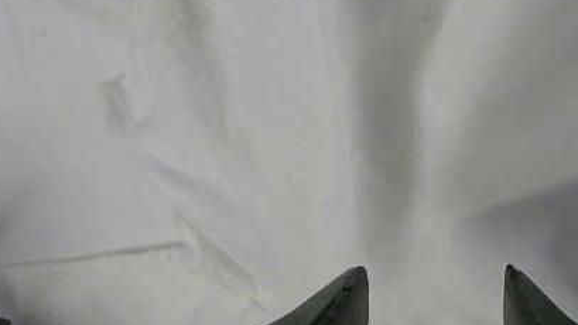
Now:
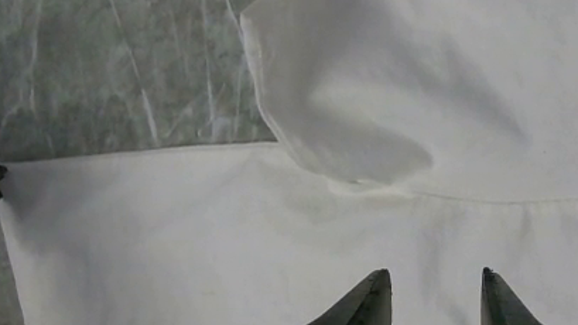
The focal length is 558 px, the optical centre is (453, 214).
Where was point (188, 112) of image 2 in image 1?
out of view
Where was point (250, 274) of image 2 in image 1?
[36, 103]
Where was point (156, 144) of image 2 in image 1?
out of view
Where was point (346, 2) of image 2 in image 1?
out of view
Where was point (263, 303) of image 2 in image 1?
[58, 129]
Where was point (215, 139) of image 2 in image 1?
out of view
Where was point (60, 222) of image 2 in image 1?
out of view
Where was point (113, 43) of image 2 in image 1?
out of view
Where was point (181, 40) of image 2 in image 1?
out of view
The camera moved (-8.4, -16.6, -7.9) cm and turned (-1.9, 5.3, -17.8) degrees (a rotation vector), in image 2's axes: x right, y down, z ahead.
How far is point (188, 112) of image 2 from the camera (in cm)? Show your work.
Match in image 1: out of view, so can't triangulate
Depth ~ 33.1 cm
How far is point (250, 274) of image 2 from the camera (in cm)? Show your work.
Match in image 1: (36, 103)
Lens distortion: too large to triangulate
Depth ~ 33.4 cm
